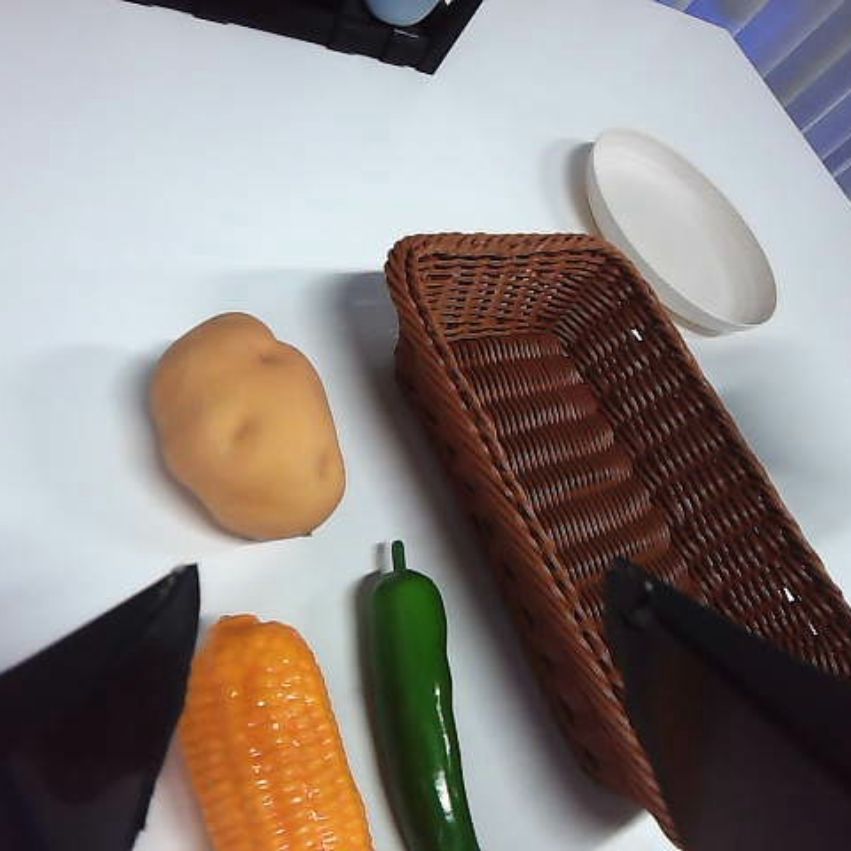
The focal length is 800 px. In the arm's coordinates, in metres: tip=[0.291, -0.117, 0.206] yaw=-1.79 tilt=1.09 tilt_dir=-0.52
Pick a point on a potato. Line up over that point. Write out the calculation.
Potato: pixel (238, 399)
Where the gripper would land: (120, 815)
Error right in the image: about -0.001 m
Error up in the image: about 0.126 m
Image right, in the arm's axes = (cos(yaw), sin(yaw)) = (cos(-1.79), sin(-1.79)) = (-0.217, -0.976)
Image up, in the arm's axes = (-sin(yaw), cos(yaw)) = (0.976, -0.217)
Move = error right * image right + error up * image up = -0.001 * (-0.217, -0.976) + 0.126 * (0.976, -0.217) = (0.123, -0.026) m
Goal = tip + move = (0.291, -0.117) + (0.123, -0.026) = (0.414, -0.143) m
Length of the move = sqrt(0.123^2 + (-0.026)^2) = 0.126 m
Lined up before moving (within 0.02 m)? 0.126 >= 0.02, so no
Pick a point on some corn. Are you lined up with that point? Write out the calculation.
Corn: pixel (257, 734)
Where the gripper would land: (120, 815)
Error right in the image: about 0.026 m
Error up in the image: about 0.016 m
Image right, in the arm's axes = (cos(yaw), sin(yaw)) = (cos(-1.79), sin(-1.79)) = (-0.217, -0.976)
Image up, in the arm's axes = (-sin(yaw), cos(yaw)) = (0.976, -0.217)
Move = error right * image right + error up * image up = 0.026 * (-0.217, -0.976) + 0.016 * (0.976, -0.217) = (0.010, -0.029) m
Goal = tip + move = (0.291, -0.117) + (0.010, -0.029) = (0.301, -0.146) m
Length of the move = sqrt(0.010^2 + (-0.029)^2) = 0.031 m
Lined up (within 0.02 m)? 0.031 >= 0.02, so no
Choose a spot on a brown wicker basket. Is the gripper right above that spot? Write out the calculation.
Brown wicker basket: pixel (589, 444)
Where the gripper would land: (120, 815)
Error right in the image: about 0.214 m
Error up in the image: about 0.212 m
Image right, in the arm's axes = (cos(yaw), sin(yaw)) = (cos(-1.79), sin(-1.79)) = (-0.217, -0.976)
Image up, in the arm's axes = (-sin(yaw), cos(yaw)) = (0.976, -0.217)
Move = error right * image right + error up * image up = 0.214 * (-0.217, -0.976) + 0.212 * (0.976, -0.217) = (0.160, -0.255) m
Goal = tip + move = (0.291, -0.117) + (0.160, -0.255) = (0.451, -0.372) m
Length of the move = sqrt(0.160^2 + (-0.255)^2) = 0.301 m
Lined up (within 0.02 m)? 0.301 >= 0.02, so no
